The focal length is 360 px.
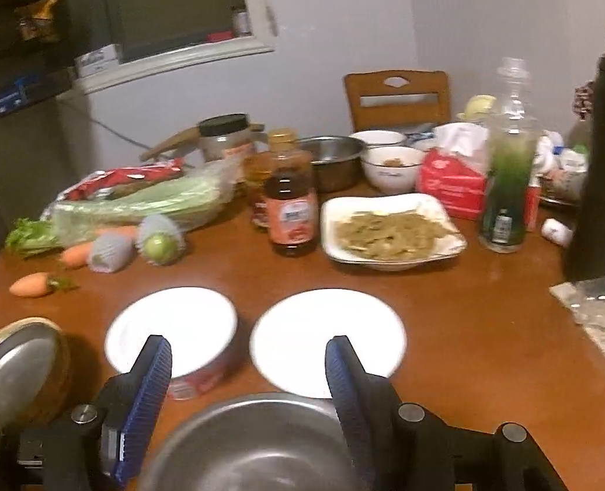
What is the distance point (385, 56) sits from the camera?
1352 mm

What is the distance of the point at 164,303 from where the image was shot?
310 mm

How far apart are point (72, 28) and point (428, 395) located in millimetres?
1695

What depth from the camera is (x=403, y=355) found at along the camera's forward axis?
29.9 centimetres

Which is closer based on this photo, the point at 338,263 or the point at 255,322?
the point at 255,322

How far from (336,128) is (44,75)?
45.60 inches

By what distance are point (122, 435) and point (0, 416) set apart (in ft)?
0.958

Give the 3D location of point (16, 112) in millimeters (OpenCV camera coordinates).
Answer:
(-954, -467, 878)

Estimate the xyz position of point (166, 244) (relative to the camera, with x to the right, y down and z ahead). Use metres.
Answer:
(-0.171, -0.002, 0.432)

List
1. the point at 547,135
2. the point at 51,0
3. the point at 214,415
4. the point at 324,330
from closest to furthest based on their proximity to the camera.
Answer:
the point at 214,415 → the point at 324,330 → the point at 547,135 → the point at 51,0

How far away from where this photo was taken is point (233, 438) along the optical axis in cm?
21.5

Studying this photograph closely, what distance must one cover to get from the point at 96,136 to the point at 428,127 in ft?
4.405

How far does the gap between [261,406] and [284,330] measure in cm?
7.0

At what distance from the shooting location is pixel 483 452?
69mm

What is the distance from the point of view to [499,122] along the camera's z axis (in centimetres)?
35.1

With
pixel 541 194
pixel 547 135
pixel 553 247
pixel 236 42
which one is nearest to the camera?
pixel 553 247

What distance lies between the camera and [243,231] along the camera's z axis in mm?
520

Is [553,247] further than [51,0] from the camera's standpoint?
No

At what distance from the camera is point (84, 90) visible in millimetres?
1176

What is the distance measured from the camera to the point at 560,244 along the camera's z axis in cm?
40.1

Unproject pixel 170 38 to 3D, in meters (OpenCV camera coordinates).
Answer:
(-0.504, -0.848, 1.216)

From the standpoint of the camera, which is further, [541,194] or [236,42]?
[236,42]
